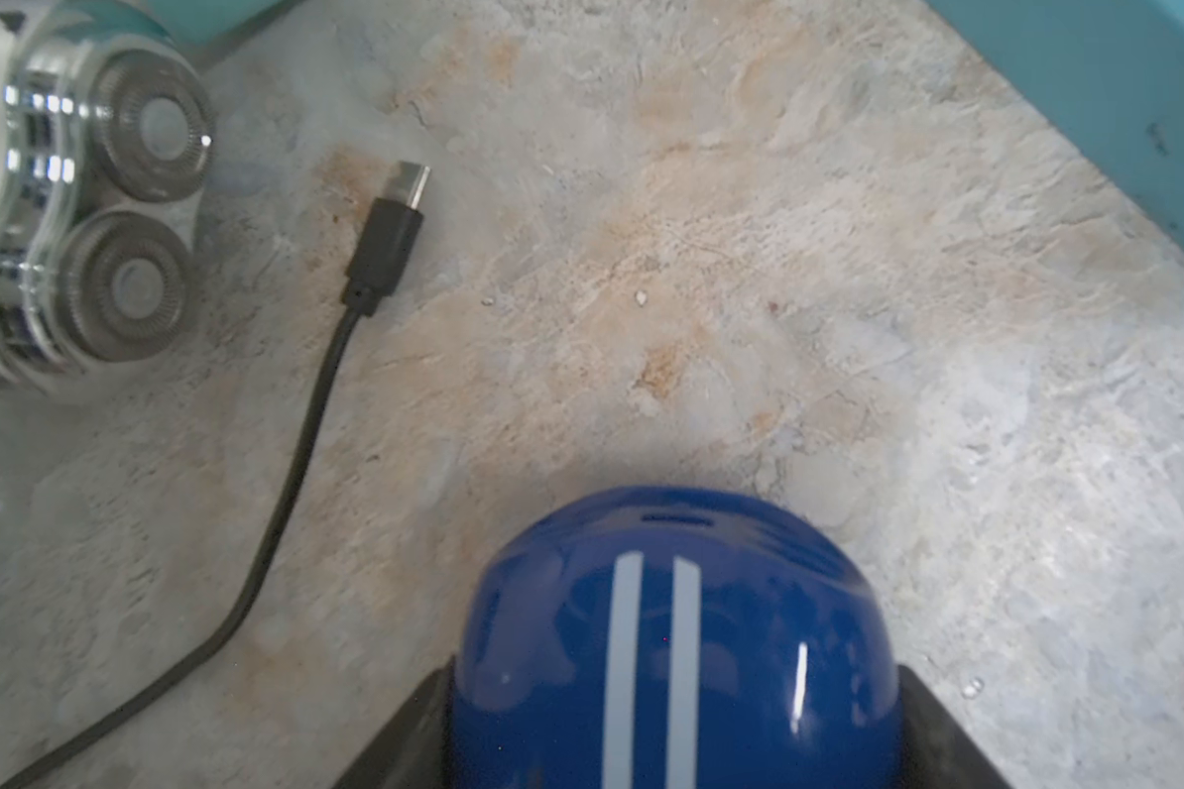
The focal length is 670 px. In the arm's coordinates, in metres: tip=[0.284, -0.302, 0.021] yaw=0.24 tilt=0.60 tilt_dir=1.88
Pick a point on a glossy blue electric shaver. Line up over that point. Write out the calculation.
Glossy blue electric shaver: pixel (679, 668)
Spot straight below the gripper: (676, 689)
Error right in the picture ≈ 0.002 m
Error up in the picture ≈ 0.013 m
Picture right, in the arm's axes = (cos(yaw), sin(yaw)) = (cos(0.24), sin(0.24)) = (0.971, 0.238)
Picture up, in the arm's axes = (-sin(yaw), cos(yaw)) = (-0.238, 0.971)
Move = error right × picture right + error up × picture up = 0.002 × (0.971, 0.238) + 0.013 × (-0.238, 0.971) = (-0.001, 0.013) m
New position = tip + move = (0.284, -0.302) + (-0.001, 0.013) = (0.283, -0.289) m
Distance to move = √((-0.001)² + 0.013²) = 0.013 m
Lined up already (within 0.02 m)? 0.013 < 0.02, so yes
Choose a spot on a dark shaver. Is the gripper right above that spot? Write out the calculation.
Dark shaver: pixel (60, 182)
Spot straight below the gripper: (676, 689)
Error right in the picture ≈ -0.080 m
Error up in the picture ≈ 0.066 m
Picture right, in the arm's axes = (cos(yaw), sin(yaw)) = (cos(0.24), sin(0.24)) = (0.971, 0.238)
Picture up, in the arm's axes = (-sin(yaw), cos(yaw)) = (-0.238, 0.971)
Move = error right × picture right + error up × picture up = -0.080 × (0.971, 0.238) + 0.066 × (-0.238, 0.971) = (-0.093, 0.045) m
New position = tip + move = (0.284, -0.302) + (-0.093, 0.045) = (0.191, -0.257) m
Distance to move = √((-0.093)² + 0.045²) = 0.103 m
Lined up (within 0.02 m)? 0.103 ≥ 0.02, so no
